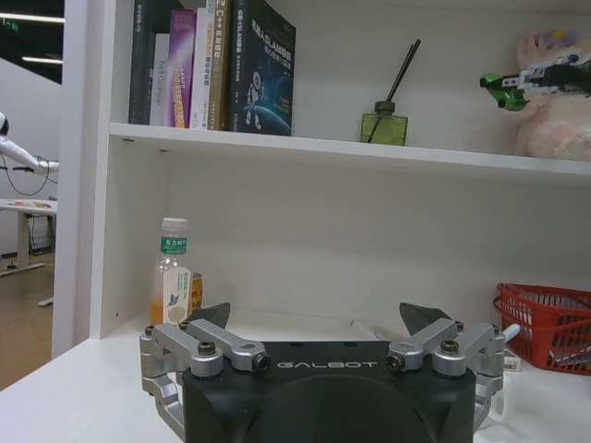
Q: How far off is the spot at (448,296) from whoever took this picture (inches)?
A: 30.3 in.
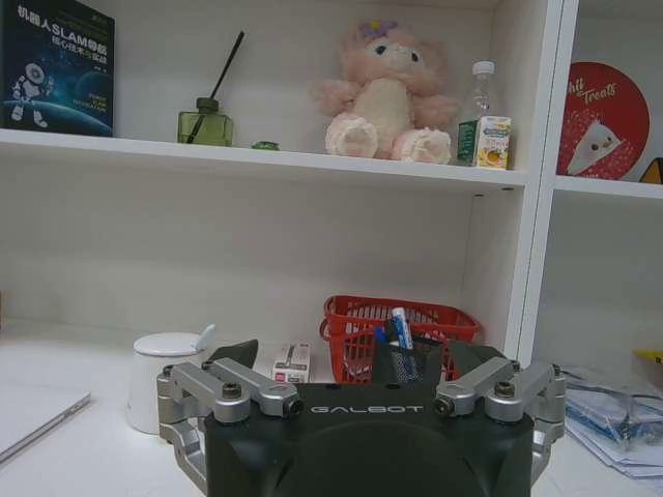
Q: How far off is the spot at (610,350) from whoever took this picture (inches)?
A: 30.7 in.
